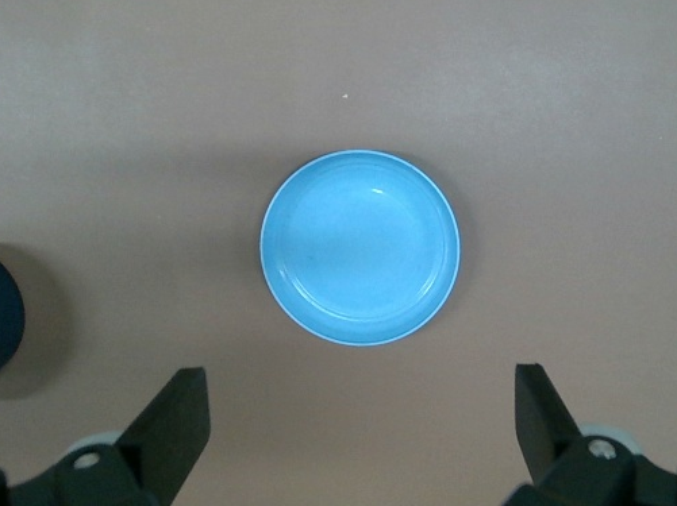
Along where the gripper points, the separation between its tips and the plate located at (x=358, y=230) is 36.7 centimeters.
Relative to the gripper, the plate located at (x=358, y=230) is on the left.
